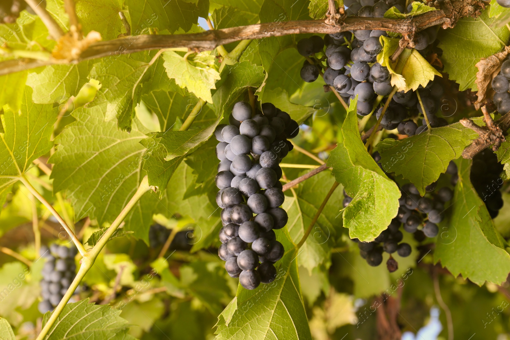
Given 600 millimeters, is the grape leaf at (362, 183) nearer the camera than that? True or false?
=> True.
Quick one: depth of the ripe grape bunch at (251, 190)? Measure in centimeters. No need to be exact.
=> 37
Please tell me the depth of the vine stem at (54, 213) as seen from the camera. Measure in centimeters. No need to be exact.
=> 44
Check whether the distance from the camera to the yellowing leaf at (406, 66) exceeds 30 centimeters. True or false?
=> True.
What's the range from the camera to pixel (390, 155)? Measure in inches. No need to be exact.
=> 17
